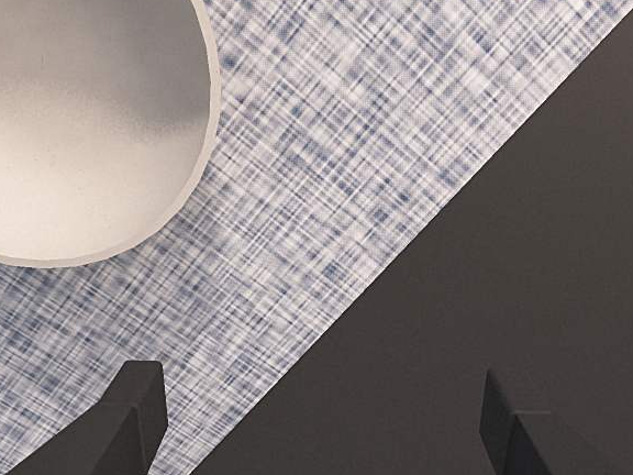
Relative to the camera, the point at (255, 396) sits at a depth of 23.2 centimetres.
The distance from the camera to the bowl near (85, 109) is 18.4 centimetres.
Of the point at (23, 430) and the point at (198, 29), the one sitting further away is the point at (23, 430).
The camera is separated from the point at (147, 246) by 20.7 centimetres.
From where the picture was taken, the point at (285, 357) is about 22.6 centimetres away.
